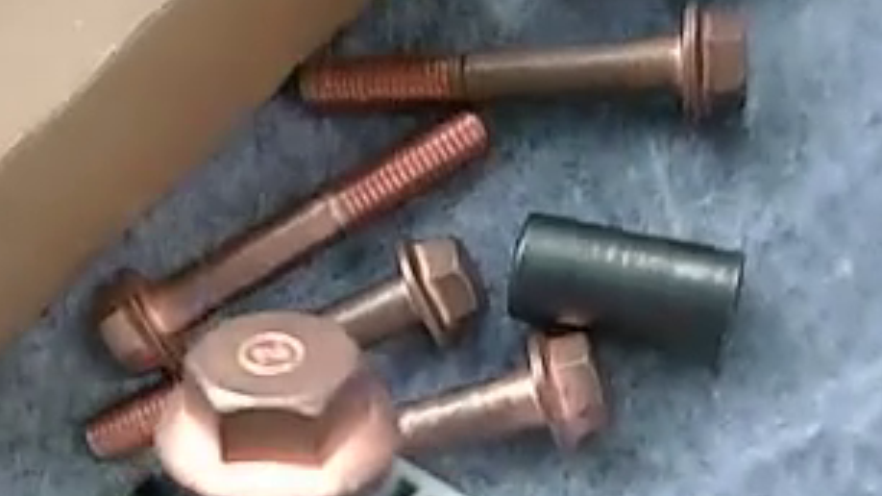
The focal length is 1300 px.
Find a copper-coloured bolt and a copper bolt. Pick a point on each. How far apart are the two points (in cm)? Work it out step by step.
Copper-coloured bolt: at (698, 67), depth ≈ 20.4 cm
Copper bolt: at (142, 315), depth ≈ 22.5 cm
Difference across the image ≈ 9.8 cm
Depth difference = 22.5 − 20.4 = 2.1 cm
Distance = √(difference across the image² + depth difference²) = √(9.8² + 2.1²) = 10.0 cm
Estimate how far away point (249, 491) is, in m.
0.117
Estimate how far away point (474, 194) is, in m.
0.227
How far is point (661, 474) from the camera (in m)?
0.211
